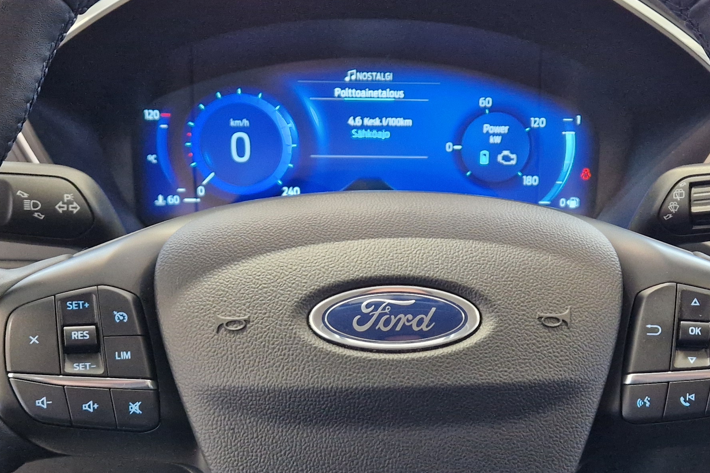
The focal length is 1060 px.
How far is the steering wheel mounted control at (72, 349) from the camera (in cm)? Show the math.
Opposite edges: (4, 360), (152, 360)
Physical span ≈ 5.2 cm
Apparent span = 152 − 4 = 148 px
Depth = focal length × physical span / apparent span = 1060 × 5.2 / 148 = 37.2 cm
